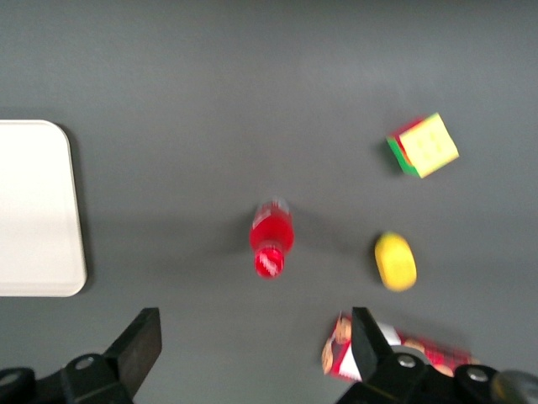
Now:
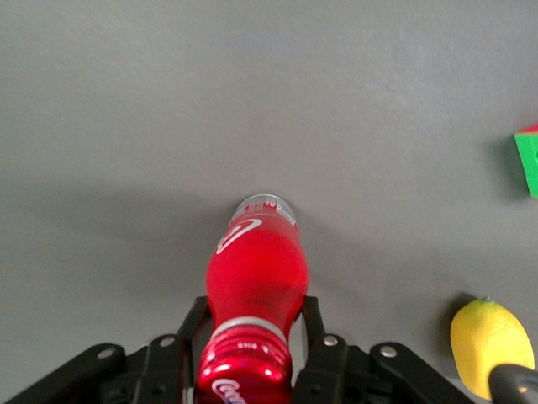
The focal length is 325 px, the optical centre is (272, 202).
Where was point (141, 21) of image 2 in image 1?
[172, 115]
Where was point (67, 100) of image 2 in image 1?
[139, 163]
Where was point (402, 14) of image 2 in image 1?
[310, 86]
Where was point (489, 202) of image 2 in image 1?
[382, 177]
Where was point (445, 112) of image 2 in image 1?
[346, 133]
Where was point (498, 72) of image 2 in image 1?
[369, 106]
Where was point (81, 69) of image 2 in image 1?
[144, 145]
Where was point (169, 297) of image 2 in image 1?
[211, 263]
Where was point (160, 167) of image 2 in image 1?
[195, 191]
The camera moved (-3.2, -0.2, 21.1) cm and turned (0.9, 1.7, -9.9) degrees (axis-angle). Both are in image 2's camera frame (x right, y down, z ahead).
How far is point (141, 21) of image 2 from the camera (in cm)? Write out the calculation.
Same point in image 1: (172, 115)
Lens distortion: small
Corrected for the turn = (172, 115) rotated by (-0.9, -1.7, 9.9) degrees = (178, 103)
Shift in y = 103 - 21 = 82 px
Pixels from centre = 103 - 202 = -99 px
Depth = (focal length * move down - pixels from centre * move ahead) / shift = (325 * (-0.2) - (-99) * 21.1) / 82 = (-65 - (-2088.9)) / 82 = 2023.9 / 82 = 24.7 cm
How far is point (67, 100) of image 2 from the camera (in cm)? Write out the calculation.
Same point in image 1: (139, 163)
Lens distortion: small
Corrected for the turn = (139, 163) rotated by (-0.9, -1.7, 9.9) degrees = (136, 144)
Shift in x = 136 - 67 = 69 px
Pixels from centre = 136 - 272 = -136 px
Depth = (focal length * move right - pixels from centre * move ahead) / shift = (325 * (-3.2) - (-136) * 21.1) / 69 = (-1040 - (-2869.6)) / 69 = 1829.6 / 69 = 26.5 cm
